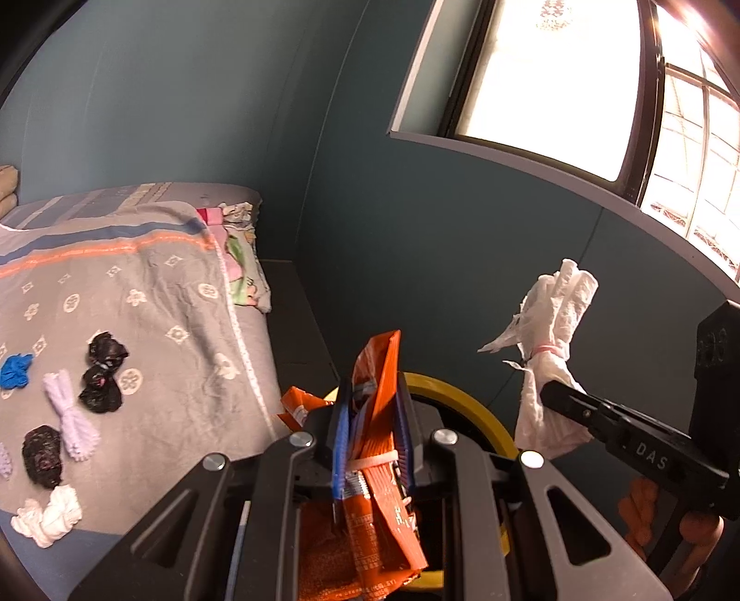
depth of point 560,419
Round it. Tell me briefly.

It's roughly 15 centimeters from the lens.

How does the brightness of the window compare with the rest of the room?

The window is very bright and overexposed, while the rest of the room is dimmer.

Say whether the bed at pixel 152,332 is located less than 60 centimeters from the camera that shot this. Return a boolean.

true

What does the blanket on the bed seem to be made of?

Woven fabric

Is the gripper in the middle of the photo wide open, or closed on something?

Closed on something

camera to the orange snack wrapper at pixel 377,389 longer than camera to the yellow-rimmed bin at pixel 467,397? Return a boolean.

false

